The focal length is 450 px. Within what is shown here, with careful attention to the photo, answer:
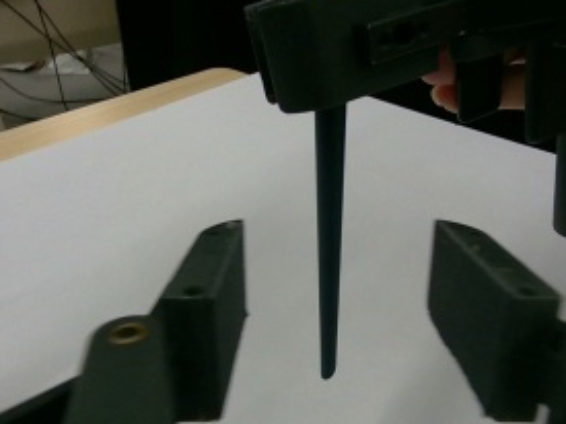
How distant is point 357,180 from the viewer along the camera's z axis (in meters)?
0.38

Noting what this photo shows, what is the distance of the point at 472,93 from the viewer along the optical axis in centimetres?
14.2

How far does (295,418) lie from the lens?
196 mm

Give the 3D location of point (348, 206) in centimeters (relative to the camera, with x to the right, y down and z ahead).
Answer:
(5.1, -0.4, 34.3)

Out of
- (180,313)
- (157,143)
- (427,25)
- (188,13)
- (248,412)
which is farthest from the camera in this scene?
(188,13)

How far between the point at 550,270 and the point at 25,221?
354 millimetres

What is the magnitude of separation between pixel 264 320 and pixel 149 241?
98 mm

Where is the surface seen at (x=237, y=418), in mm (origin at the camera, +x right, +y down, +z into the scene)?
(-20, 91, 195)

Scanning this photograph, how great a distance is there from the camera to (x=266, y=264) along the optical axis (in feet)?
0.92

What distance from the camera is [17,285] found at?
0.25m

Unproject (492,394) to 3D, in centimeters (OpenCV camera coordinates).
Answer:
(3.4, 2.9, 6.9)

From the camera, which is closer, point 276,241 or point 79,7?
point 276,241

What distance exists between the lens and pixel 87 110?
1.646 feet

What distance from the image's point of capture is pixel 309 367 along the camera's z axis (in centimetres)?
21.9

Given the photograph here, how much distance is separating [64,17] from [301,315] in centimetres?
167.3

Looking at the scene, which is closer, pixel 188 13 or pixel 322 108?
pixel 322 108

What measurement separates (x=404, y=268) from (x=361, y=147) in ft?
0.57

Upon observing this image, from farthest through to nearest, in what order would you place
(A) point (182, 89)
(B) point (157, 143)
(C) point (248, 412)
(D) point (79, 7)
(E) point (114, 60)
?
(E) point (114, 60) → (D) point (79, 7) → (A) point (182, 89) → (B) point (157, 143) → (C) point (248, 412)

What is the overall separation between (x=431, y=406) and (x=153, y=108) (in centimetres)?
43.6

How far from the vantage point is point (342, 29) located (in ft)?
0.29

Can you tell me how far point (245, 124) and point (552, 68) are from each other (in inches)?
14.11

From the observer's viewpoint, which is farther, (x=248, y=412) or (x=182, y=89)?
(x=182, y=89)

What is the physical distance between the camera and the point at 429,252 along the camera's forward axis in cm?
30.2
